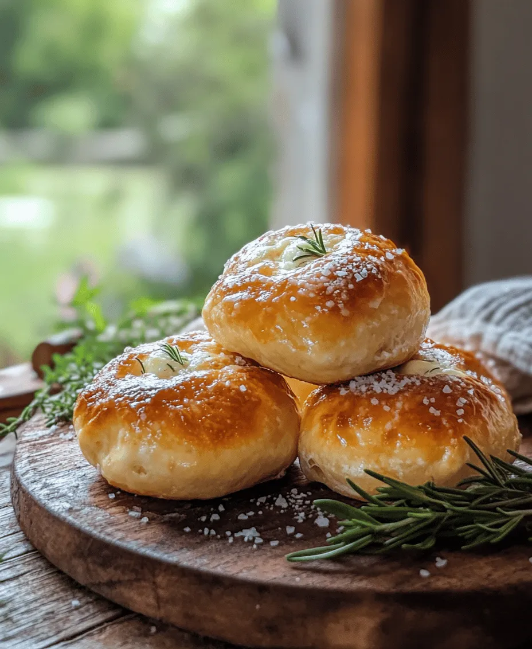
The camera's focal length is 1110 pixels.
object length the golden baked bun at (x=320, y=304)	83mm
the golden baked bun at (x=320, y=304) z distance from camera	400mm
